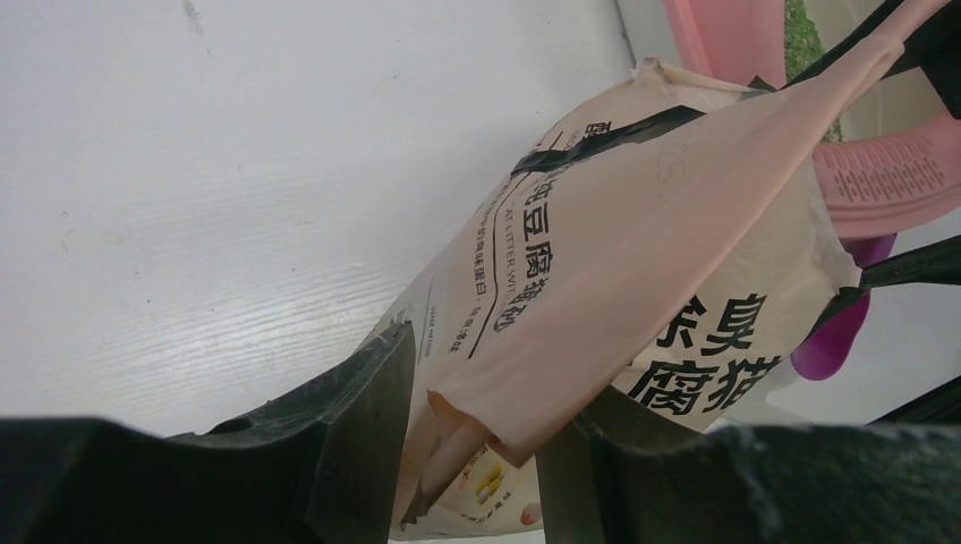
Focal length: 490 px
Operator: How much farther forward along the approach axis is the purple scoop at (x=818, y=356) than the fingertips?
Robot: Approx. 0.112 metres.
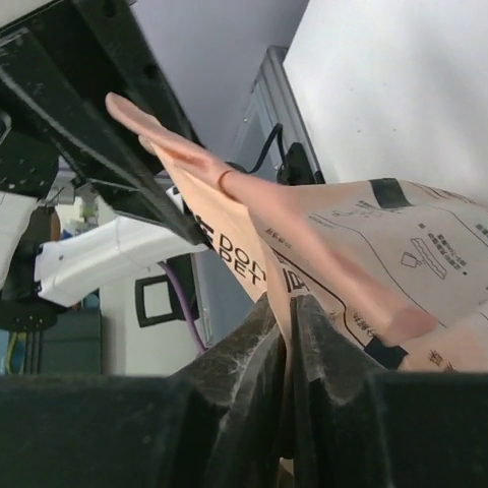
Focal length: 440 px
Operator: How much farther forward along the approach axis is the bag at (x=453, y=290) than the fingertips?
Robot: Approx. 0.028 metres.
